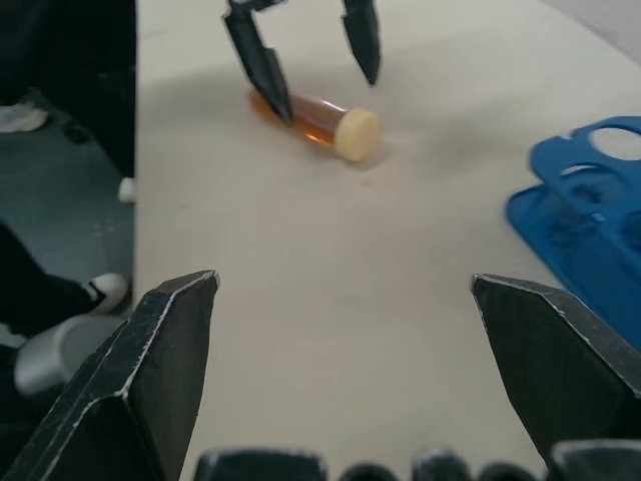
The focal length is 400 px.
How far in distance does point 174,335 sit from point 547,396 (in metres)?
0.069

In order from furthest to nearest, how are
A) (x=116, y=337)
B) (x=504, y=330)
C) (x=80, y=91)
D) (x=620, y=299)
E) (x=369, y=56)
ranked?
(x=80, y=91)
(x=369, y=56)
(x=620, y=299)
(x=504, y=330)
(x=116, y=337)

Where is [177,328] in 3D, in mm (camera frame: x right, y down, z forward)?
(-25, 16, 72)

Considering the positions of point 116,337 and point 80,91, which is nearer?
point 116,337

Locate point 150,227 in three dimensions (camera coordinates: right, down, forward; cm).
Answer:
(-10.7, -0.8, 25.6)

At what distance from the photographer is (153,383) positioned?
2.42 inches

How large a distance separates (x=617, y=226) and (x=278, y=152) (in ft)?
0.669

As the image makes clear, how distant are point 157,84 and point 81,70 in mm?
639

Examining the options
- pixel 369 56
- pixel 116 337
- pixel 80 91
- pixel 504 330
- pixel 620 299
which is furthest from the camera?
pixel 80 91

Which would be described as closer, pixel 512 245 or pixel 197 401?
pixel 197 401

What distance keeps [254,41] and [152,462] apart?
0.757 feet

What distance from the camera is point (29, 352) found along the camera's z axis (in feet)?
1.218

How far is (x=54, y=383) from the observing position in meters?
0.356

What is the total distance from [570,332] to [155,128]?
0.324 metres

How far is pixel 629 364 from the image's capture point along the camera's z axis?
0.059m

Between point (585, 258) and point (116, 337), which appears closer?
point (116, 337)

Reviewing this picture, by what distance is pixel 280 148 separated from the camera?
0.288 m

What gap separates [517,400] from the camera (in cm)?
8.1

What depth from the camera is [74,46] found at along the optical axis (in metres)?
0.825

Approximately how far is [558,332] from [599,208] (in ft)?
0.470

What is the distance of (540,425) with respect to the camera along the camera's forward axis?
2.92 inches

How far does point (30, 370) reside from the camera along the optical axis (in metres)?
0.359

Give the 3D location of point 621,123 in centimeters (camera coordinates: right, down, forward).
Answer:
(16.0, -6.1, 20.4)
